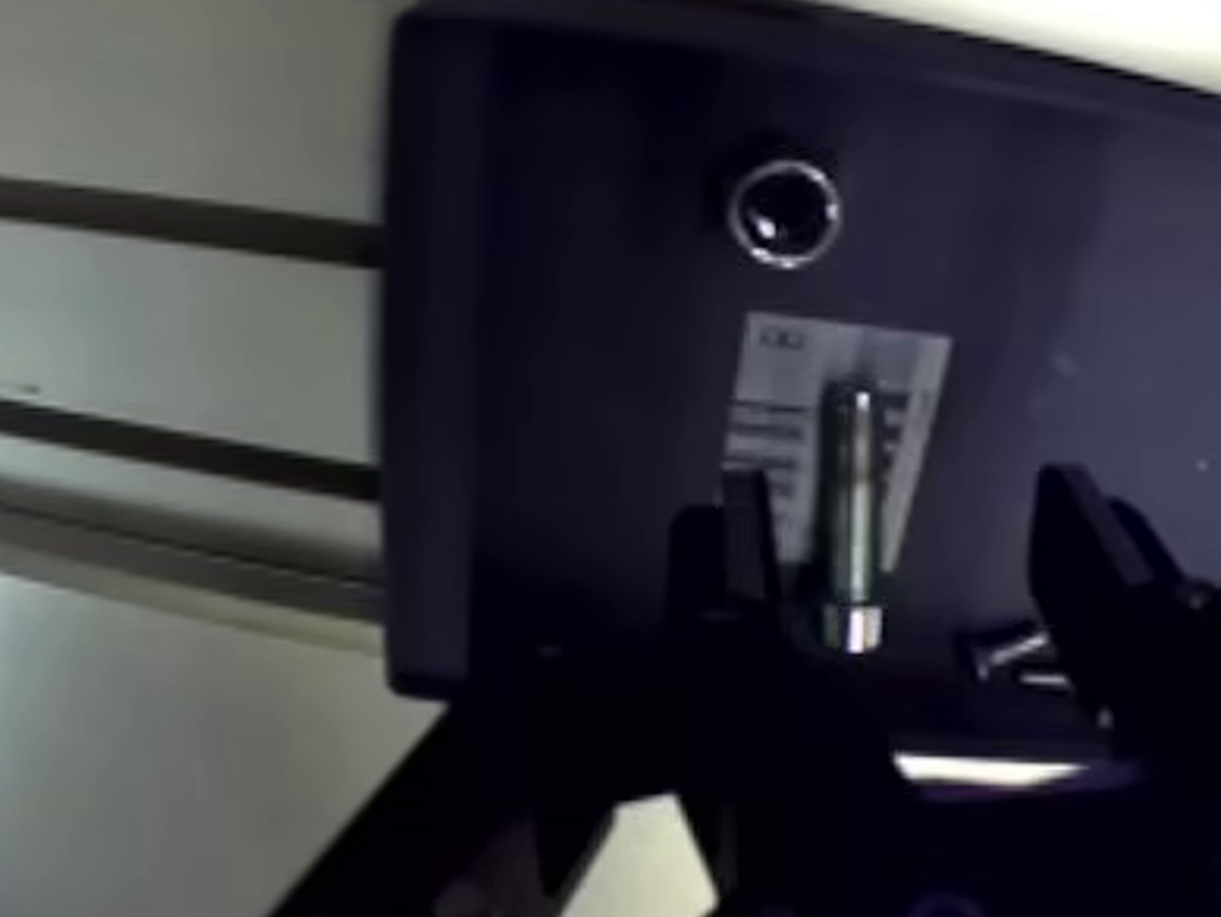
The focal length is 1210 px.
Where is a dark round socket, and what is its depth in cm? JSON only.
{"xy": [786, 199], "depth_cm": 18.9}
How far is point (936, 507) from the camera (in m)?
0.222
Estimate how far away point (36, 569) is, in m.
0.232
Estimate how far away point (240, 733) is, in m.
0.251
